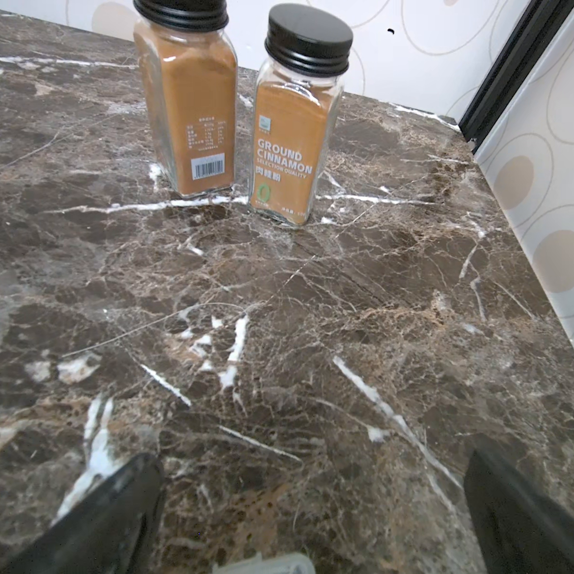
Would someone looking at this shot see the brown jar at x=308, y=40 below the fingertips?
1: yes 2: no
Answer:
2
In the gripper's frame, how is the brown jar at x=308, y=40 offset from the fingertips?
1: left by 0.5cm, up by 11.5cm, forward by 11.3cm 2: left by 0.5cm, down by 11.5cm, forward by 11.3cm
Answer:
1
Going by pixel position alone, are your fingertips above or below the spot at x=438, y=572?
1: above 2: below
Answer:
1
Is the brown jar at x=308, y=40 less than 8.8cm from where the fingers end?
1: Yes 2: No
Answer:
2
